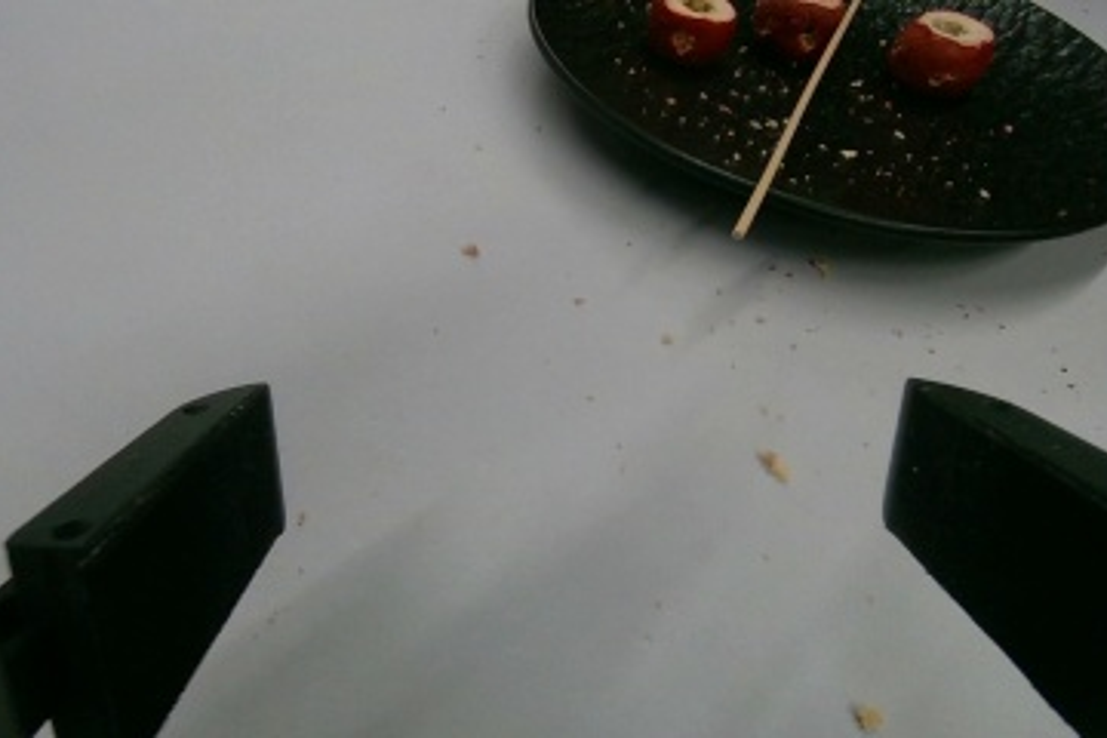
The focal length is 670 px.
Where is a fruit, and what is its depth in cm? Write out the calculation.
Position in the image: (942, 53)
Edge pixels: (897, 38), (985, 67)
Size in the image = √((985 − 897)² + (67 − 38)²) = 93 px
True size ≈ 3.0 cm
Depth = focal length × true size ÷ size in the image = 670 × 3.0 ÷ 93 = 21.6 cm
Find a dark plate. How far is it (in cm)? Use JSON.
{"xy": [1028, 161], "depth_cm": 20.6}
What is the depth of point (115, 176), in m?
0.187
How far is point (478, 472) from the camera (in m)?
0.139
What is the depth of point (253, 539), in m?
0.085
